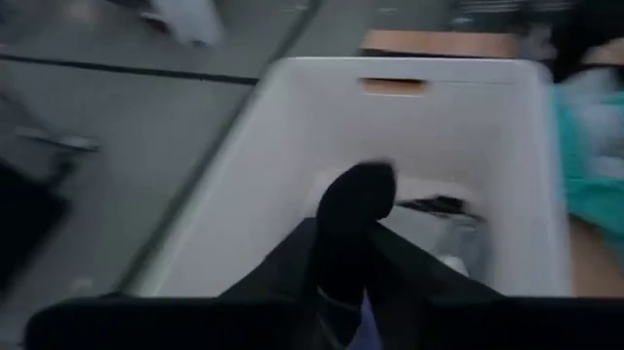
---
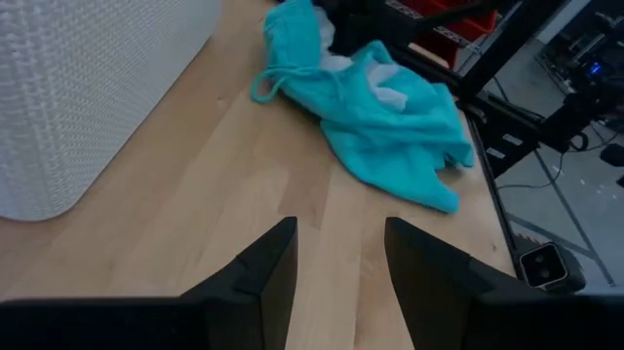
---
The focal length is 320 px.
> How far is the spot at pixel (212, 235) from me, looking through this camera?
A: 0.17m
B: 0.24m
B: 0.24m
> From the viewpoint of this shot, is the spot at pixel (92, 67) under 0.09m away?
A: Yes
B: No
B: No
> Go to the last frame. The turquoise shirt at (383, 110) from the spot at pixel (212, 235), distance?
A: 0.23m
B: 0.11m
A: 0.23m
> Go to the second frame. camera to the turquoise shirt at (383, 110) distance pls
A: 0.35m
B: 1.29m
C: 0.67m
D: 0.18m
A: 0.35m
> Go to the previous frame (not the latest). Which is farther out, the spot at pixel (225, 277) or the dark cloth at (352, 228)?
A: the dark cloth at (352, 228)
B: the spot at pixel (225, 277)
B: the spot at pixel (225, 277)
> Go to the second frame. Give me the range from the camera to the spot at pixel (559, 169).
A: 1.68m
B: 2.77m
B: 2.77m
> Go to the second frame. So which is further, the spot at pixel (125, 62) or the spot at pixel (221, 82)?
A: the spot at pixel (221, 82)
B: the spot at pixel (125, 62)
A: the spot at pixel (221, 82)
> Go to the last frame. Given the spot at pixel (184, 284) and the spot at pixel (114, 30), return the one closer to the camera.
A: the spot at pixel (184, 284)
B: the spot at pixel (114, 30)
B: the spot at pixel (114, 30)
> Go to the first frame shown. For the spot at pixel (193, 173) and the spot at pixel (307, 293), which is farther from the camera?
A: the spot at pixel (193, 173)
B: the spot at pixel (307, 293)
A: the spot at pixel (193, 173)
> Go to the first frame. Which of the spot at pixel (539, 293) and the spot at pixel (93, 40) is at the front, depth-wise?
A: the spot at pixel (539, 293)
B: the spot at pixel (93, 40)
A: the spot at pixel (539, 293)
